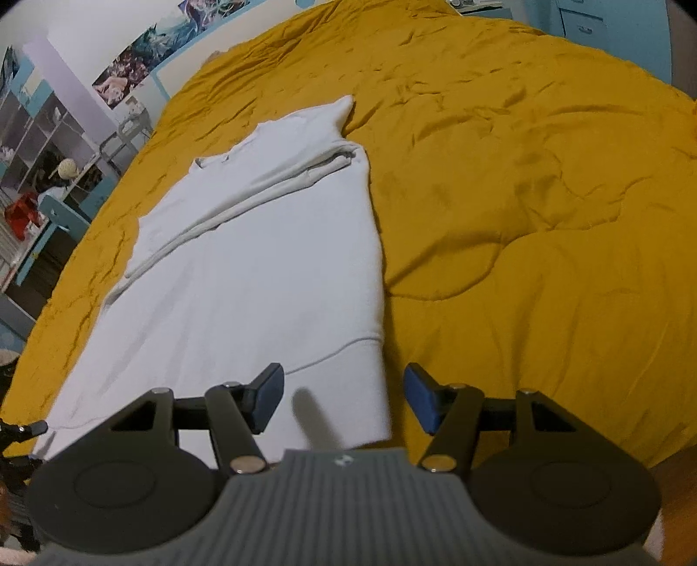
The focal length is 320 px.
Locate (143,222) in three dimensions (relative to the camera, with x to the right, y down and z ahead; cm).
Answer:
(-45.8, -15.4, 61.1)

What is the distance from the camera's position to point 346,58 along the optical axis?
31.36 inches

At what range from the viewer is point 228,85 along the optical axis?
1.260m

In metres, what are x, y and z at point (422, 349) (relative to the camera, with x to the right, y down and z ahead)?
(0.038, 0.030, 0.167)

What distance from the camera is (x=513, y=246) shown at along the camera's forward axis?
0.177 meters

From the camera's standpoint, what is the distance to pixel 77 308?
21.42 inches

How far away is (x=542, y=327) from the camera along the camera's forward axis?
14.0 centimetres

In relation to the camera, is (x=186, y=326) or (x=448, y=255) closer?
(x=448, y=255)

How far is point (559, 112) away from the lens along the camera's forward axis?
0.831ft

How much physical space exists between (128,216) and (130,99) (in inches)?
66.14

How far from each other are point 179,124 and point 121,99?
3.310 feet

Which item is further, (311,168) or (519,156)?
(311,168)

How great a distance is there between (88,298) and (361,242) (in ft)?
2.149

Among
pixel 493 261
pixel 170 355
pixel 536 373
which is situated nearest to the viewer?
pixel 536 373

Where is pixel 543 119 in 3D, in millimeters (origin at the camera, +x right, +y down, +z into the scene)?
(194, -172, 251)

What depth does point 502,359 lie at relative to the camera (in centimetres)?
14.2

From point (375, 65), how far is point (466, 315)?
0.693 metres

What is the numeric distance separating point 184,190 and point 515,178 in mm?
621

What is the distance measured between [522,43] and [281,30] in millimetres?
1270

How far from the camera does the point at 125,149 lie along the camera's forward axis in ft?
5.390

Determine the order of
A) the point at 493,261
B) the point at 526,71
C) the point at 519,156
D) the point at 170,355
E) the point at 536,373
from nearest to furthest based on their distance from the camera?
the point at 536,373 → the point at 493,261 → the point at 519,156 → the point at 170,355 → the point at 526,71

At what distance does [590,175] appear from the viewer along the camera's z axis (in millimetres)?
182

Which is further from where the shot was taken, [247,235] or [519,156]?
[247,235]
